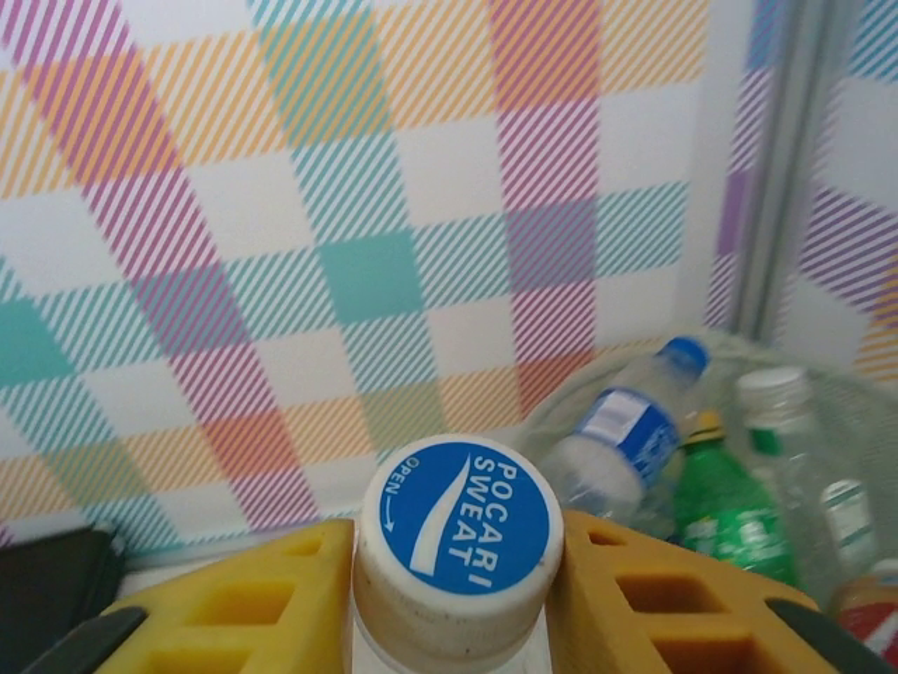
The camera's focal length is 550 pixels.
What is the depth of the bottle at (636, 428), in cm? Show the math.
True size ≈ 5.4 cm
Edges: (599, 396), (669, 457)
Size in the image = √((669 - 599)² + (457 - 396)²) = 93 px
Distance from the camera = focal length · true size / size in the image = 550 · 5.4 / 93 = 31.9 cm
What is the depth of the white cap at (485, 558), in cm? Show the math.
True size ≈ 2.7 cm
Edges: (358, 546), (557, 565)
Size in the image = √((557 - 358)² + (565 - 546)²) = 200 px
Distance from the camera = focal length · true size / size in the image = 550 · 2.7 / 200 = 7.4 cm
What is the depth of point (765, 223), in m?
0.520
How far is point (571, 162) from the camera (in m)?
0.489
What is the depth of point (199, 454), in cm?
61.3
